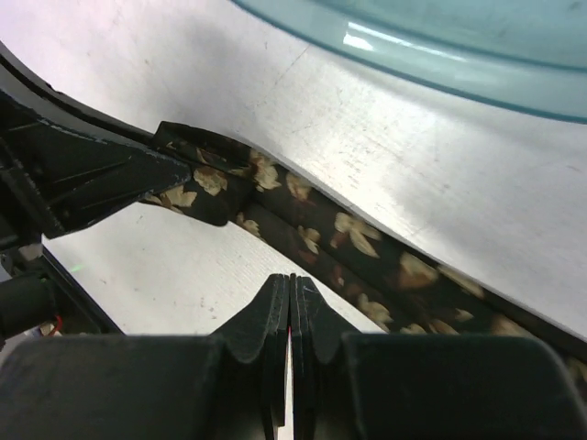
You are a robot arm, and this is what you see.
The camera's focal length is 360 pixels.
Prompt: Hey, which is nearer the camera, the surface at (242, 213) or the teal bin located at (385, 41)?
Response: The teal bin located at (385, 41), by the look of it.

Prompt: 9 centimeters: is the surface at (559, 131) farther than that from the camera? Reply YES or NO.
Response: YES

Prompt: Is the separation between the surface at (15, 240) and the camera under 10 centimeters? Reply YES or NO.
Response: NO

Prompt: Need the farther of the surface at (192, 71) and the surface at (492, 123) from the camera.
Response: The surface at (192, 71) is more distant.

